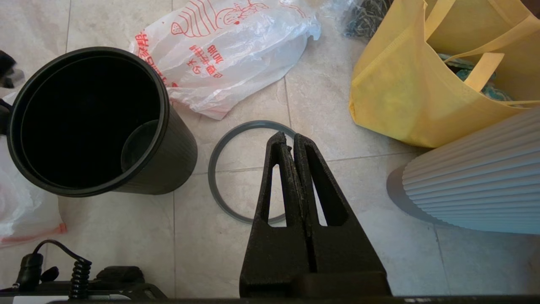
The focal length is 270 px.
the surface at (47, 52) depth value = 76.8 centimeters.
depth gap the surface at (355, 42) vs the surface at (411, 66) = 25.6 centimeters.
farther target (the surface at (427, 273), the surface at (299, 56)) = The surface at (299, 56).
